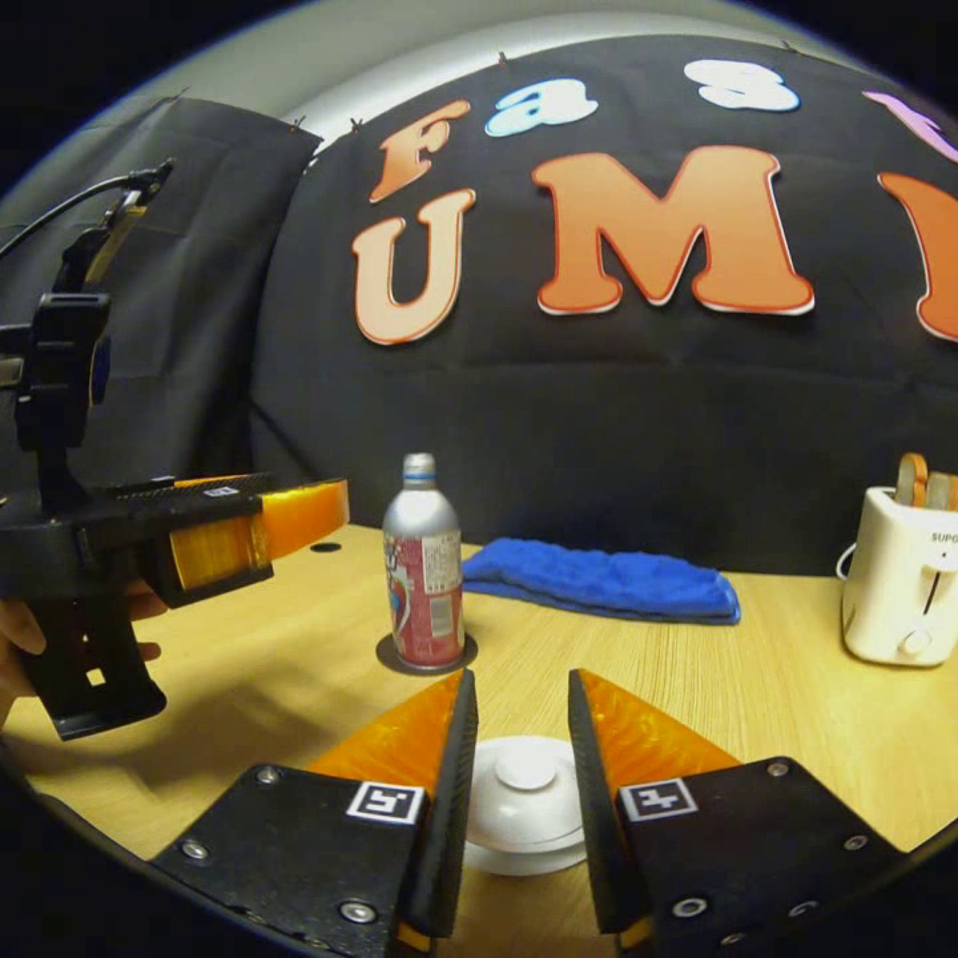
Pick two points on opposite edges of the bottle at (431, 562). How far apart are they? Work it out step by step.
True size: about 5.8 cm
Opposite edges: (386, 565), (460, 561)
Size in pixels = sqrt((460 - 386)^2 + (565 - 561)^2) = 74 px
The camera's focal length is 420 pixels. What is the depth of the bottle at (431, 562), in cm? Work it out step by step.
Distance = focal length * true size / size in pixels = 420 * 5.8 / 74 = 32.9 cm
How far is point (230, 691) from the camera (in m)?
0.256
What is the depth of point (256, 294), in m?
0.805
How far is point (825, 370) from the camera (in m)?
0.392
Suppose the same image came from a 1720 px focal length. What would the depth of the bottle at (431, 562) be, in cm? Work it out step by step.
Distance = focal length * true size / size in pixels = 1720 * 5.8 / 74 = 134.8 cm
